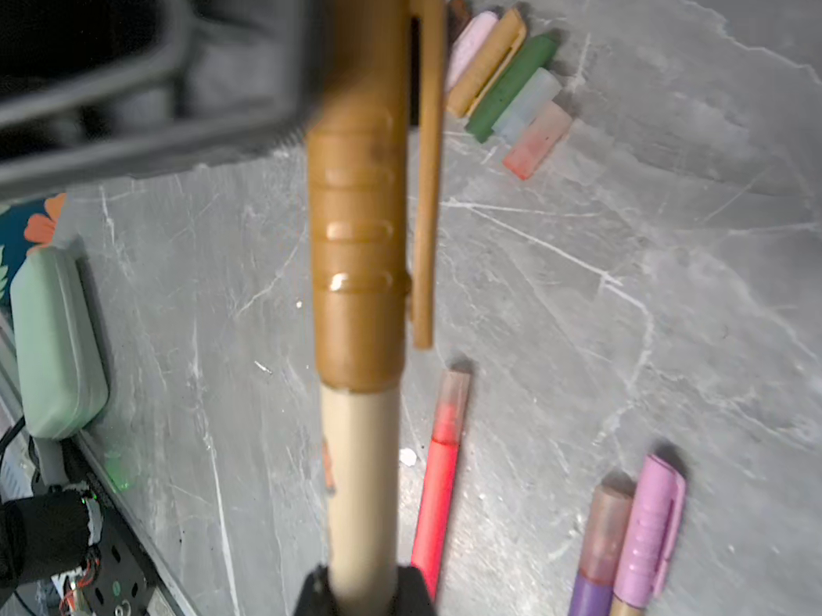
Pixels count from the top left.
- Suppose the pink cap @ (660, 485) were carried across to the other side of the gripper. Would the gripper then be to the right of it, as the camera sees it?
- Yes
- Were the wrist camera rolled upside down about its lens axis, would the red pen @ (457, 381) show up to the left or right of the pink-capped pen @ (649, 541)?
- Right
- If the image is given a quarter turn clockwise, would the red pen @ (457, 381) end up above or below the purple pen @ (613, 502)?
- Above
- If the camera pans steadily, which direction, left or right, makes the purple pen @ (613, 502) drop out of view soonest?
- Left
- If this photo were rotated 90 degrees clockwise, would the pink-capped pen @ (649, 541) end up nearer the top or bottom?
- Bottom
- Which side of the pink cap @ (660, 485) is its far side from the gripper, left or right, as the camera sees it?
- Right
